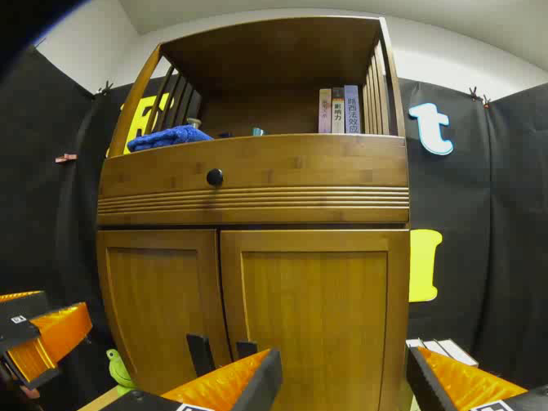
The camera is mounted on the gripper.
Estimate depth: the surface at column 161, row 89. 62.6 centimeters
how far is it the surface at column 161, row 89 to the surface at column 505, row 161 138.8 centimeters
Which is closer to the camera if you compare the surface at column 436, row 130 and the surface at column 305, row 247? the surface at column 305, row 247
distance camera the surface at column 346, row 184 36.9 centimeters
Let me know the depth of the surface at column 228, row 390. 9.1 centimeters
